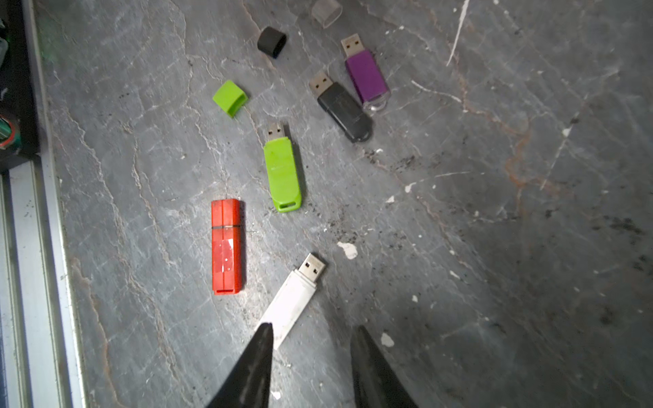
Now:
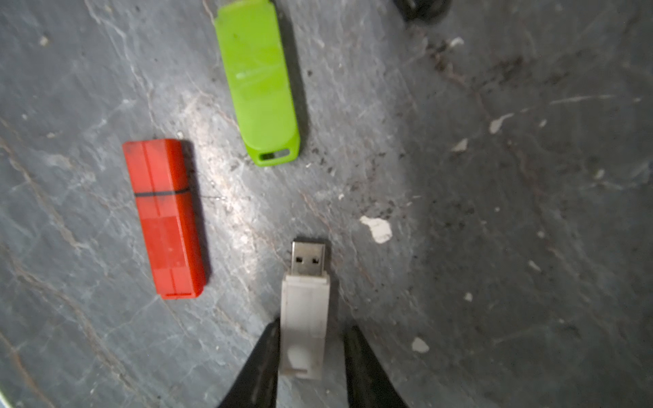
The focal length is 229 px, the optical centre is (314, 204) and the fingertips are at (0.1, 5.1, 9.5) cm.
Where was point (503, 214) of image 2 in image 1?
[424, 239]
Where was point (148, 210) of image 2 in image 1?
[217, 236]
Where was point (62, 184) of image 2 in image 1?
[171, 225]
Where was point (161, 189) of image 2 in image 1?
[226, 224]
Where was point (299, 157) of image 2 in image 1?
[301, 208]
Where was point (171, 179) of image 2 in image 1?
[232, 219]
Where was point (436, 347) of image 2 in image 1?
[399, 342]
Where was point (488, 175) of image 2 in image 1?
[410, 215]
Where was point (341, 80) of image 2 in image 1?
[323, 169]
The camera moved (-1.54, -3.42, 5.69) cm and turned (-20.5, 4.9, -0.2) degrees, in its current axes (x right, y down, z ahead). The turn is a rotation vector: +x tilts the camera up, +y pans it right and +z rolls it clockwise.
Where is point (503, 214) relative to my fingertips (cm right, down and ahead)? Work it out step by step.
Same point in image 1: (424, 239)
Lens distortion: small
With the camera's turn undone = (424, 239) rotated by (20.5, -4.9, 0.2) degrees = (402, 157)
Disparity in x = 402 − 503 = -101 px
Pixels from centre = 402 − 314 = 88 px
Depth = (focal length × move right − pixels from centre × move ahead) ÷ disparity = (229 × (-1.54) − 88 × 5.69) ÷ (-101) = (-352.66 − 500.72) ÷ (-101) = -853.38 ÷ (-101) = 8.4 cm
Right of the camera = (x − centre x) × depth ÷ focal length = (503 − 314) × 8.4 ÷ 229 = 6.9 cm
Down from the camera = (y − centre y) × depth ÷ focal length = (214 − 204) × 8.4 ÷ 229 = 0.4 cm
Offset = (right, down, depth) − fingertips = (6.9, 0.4, 8.4) − (0.1, 5.1, 9.5) = (6.8, -4.7, -1.1) cm
Is that point where the fingertips would close? no
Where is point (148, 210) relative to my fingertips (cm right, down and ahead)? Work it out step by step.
Same point in image 1: (217, 236)
Lens distortion: small
With the camera's turn undone = (217, 236) rotated by (20.5, -4.9, 0.2) degrees = (191, 152)
Disparity in y = 152 − 210 = -58 px
Pixels from centre = 152 − 204 = -52 px
Depth = (focal length × move down − pixels from centre × move ahead) ÷ disparity = (229 × (-3.42) − (-52) × 5.69) ÷ (-58) = (-783.18 − (-295.88)) ÷ (-58) = -487.3 ÷ (-58) = 8.4 cm
Right of the camera = (x − centre x) × depth ÷ focal length = (148 − 314) × 8.4 ÷ 229 = -6.1 cm
Down from the camera = (y − centre y) × depth ÷ focal length = (210 − 204) × 8.4 ÷ 229 = 0.2 cm
Offset = (right, down, depth) − fingertips = (-6.1, 0.2, 8.4) − (0.1, 5.1, 9.5) = (-6.2, -4.9, -1.1) cm
Is that point where the fingertips would close? no
